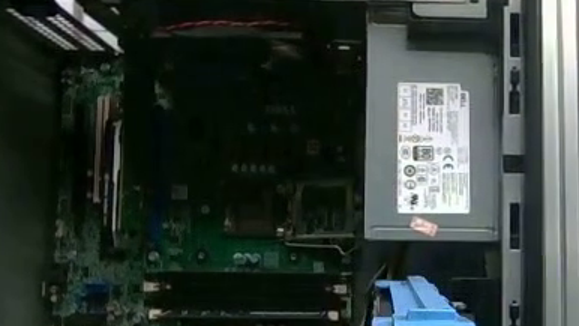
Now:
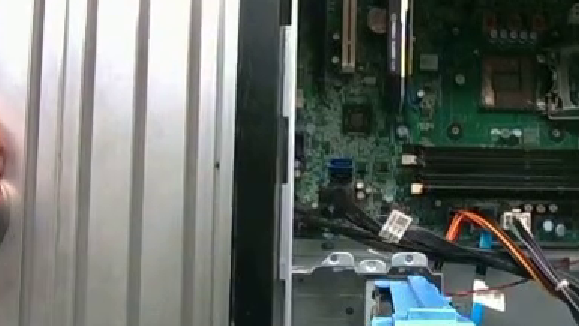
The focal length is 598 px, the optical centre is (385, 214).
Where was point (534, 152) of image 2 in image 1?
[272, 275]
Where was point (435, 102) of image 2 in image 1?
[184, 230]
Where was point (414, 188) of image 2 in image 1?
[152, 314]
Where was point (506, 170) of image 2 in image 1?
[242, 293]
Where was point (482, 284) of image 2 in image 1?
out of view
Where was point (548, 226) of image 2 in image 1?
out of view
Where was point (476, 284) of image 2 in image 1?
out of view
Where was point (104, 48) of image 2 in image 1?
out of view
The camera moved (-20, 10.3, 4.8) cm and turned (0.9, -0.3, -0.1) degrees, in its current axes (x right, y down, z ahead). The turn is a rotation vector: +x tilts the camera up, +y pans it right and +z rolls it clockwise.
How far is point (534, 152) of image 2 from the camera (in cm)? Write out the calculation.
In image 1: (272, 275)
Lens distortion: small
With the camera's turn undone = (272, 275) rotated by (-0.9, 0.3, 0.1) degrees = (275, 284)
Disparity in x = 275 − 534 = -259 px
Pixels from centre = 275 − 385 = -110 px
Depth = (focal length × move right − pixels from centre × move ahead) / disparity = (598 × (-20) − (-110) × 4.8) / (-259) = (-11960 − (-528)) / (-259) = -11432 / (-259) = 44.1 cm
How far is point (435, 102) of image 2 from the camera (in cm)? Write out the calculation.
In image 1: (184, 230)
Lens distortion: small
With the camera's turn undone = (184, 230) rotated by (-0.9, 0.3, 0.1) degrees = (187, 239)
Disparity in x = 187 − 435 = -248 px
Pixels from centre = 187 − 385 = -198 px
Depth = (focal length × move right − pixels from centre × move ahead) / disparity = (598 × (-20) − (-198) × 4.8) / (-248) = (-11960 − (-950.4)) / (-248) = -11009.6 / (-248) = 44.4 cm
